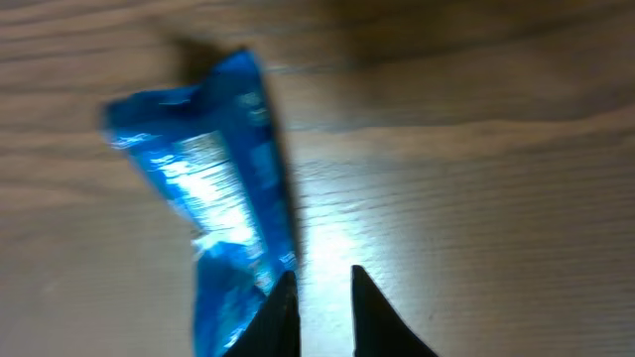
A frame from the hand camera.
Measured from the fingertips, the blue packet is 69 mm away.
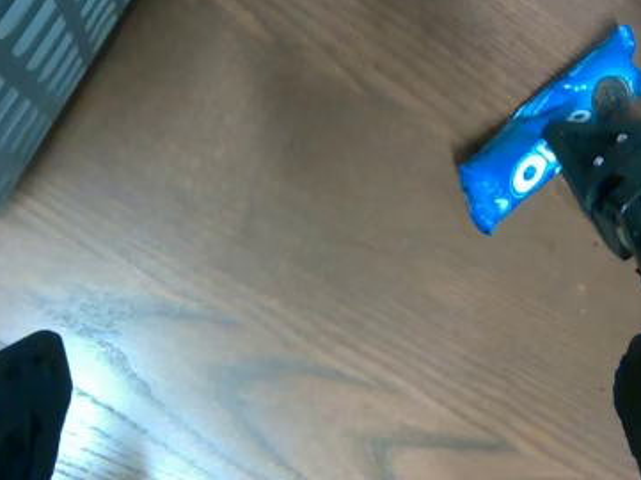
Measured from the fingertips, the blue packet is 333 mm away.
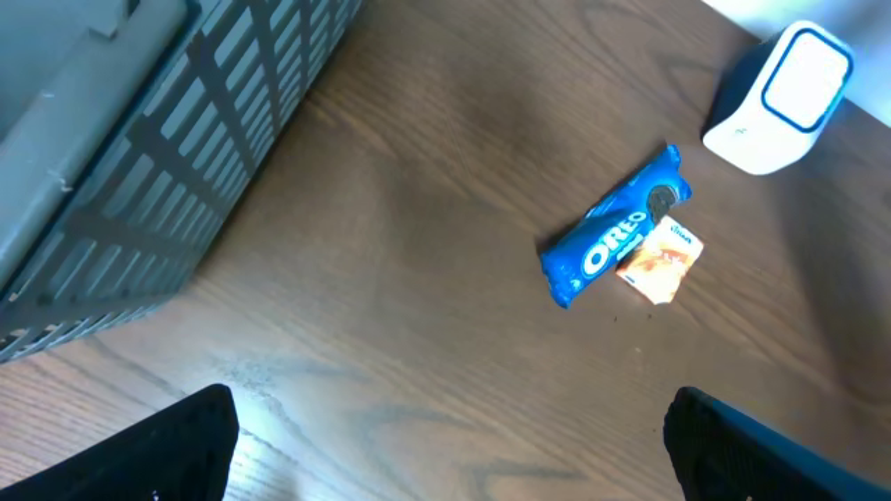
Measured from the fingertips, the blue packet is 359 mm away.
